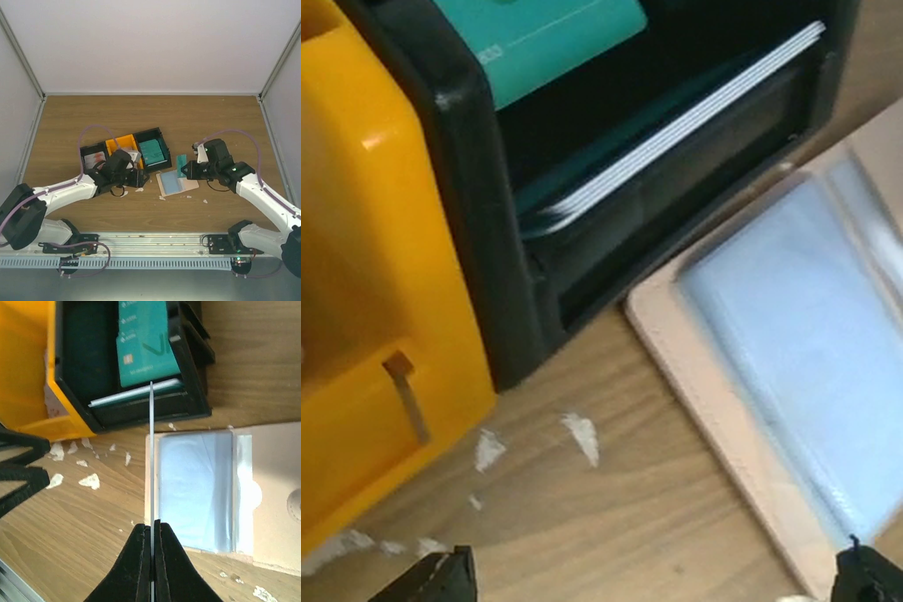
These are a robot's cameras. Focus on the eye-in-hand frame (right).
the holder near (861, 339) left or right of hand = right
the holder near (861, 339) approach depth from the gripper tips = 12.1 centimetres
